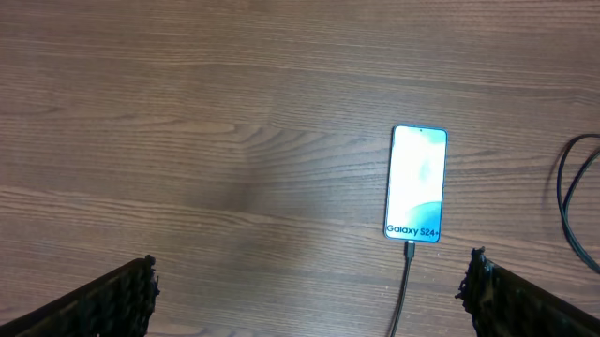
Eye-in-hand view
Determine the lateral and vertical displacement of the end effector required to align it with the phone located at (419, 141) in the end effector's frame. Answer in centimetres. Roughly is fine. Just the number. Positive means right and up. 16, -8
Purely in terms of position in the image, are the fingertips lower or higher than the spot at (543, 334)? higher
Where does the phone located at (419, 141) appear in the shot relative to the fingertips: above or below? above
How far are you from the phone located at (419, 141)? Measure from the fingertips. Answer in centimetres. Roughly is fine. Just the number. 37
